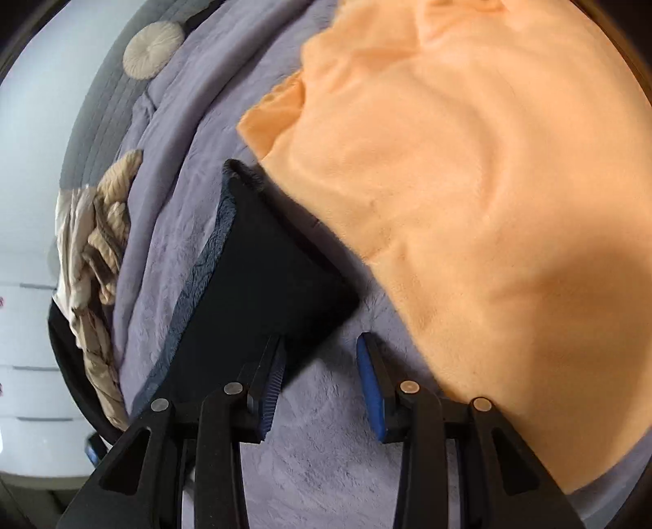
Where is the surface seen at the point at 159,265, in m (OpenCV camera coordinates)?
(-0.232, -0.017, 0.309)

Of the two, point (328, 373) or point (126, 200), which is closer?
point (328, 373)

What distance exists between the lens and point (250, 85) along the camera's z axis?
0.219 meters

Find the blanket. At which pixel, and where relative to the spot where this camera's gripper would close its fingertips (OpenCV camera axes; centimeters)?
(317, 447), offset (-0.3, 7.5, 0.8)

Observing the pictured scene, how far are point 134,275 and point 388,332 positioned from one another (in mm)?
441

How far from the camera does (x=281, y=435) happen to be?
15.7cm

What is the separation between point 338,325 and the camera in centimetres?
14.2

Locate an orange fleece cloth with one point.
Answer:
(469,182)

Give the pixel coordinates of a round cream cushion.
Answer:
[153, 49]

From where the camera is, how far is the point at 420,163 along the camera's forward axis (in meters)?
0.107

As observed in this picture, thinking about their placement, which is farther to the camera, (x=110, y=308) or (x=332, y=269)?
(x=110, y=308)

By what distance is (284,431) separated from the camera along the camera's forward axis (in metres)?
0.156

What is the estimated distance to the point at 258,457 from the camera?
173 mm

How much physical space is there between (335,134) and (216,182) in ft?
0.502

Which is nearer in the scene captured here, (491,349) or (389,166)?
(491,349)

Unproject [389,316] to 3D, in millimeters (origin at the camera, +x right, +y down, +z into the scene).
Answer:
(36, 21, 126)

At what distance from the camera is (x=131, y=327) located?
425mm

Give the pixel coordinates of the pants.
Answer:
[260, 276]

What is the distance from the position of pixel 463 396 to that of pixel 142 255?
450 millimetres

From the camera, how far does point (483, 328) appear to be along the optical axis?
0.088m

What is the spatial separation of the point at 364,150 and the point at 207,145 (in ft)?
0.732
